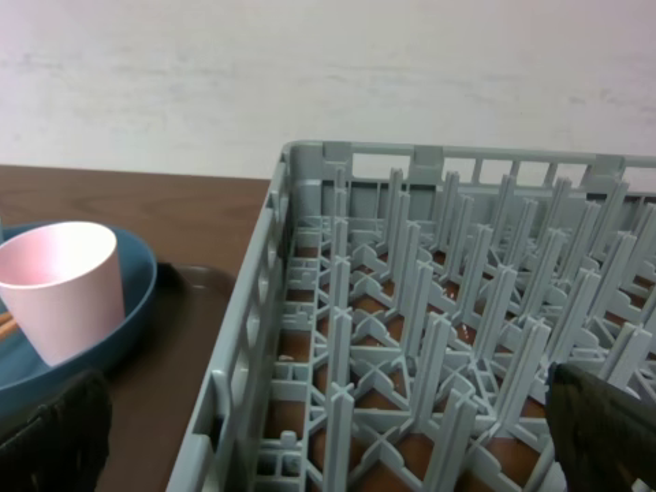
Is the pink cup's width under 4.2 centimetres? Write 1 for yes and 0 for no.
0
Where along the depth axis is the pink cup, counting from the camera?
31.0 centimetres.
